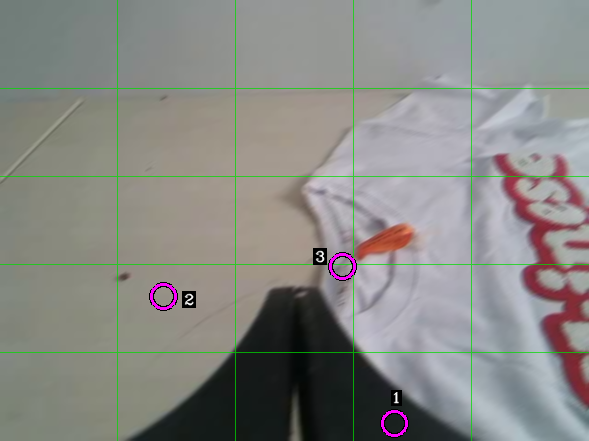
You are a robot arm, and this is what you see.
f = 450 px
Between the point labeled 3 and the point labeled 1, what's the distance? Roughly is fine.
30 cm
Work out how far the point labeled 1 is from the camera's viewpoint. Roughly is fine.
6 cm
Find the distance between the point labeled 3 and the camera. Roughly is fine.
36 cm
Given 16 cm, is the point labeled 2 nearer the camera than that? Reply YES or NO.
NO
